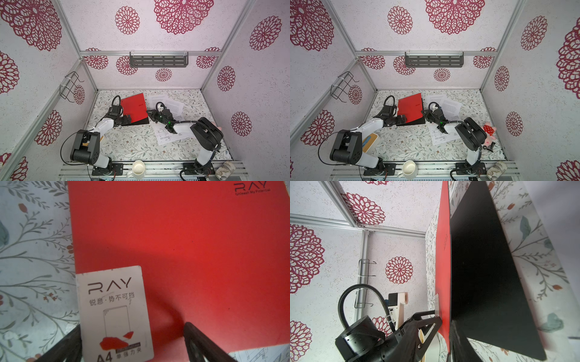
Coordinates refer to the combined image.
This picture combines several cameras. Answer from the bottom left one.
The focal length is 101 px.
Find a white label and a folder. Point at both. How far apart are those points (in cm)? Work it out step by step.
White label: pixel (113, 306), depth ≈ 8.7 cm
Folder: pixel (188, 243), depth ≈ 9.9 cm
Gap in the image plane ≈ 8.9 cm
Depth gap = 9.9 - 8.7 = 1.2 cm
Total distance = √(gap in the image plane² + depth gap²) = √(8.9² + 1.2²) = 9.0 cm
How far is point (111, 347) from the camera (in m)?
0.08
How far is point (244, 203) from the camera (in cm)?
10.8
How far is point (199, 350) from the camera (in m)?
0.07
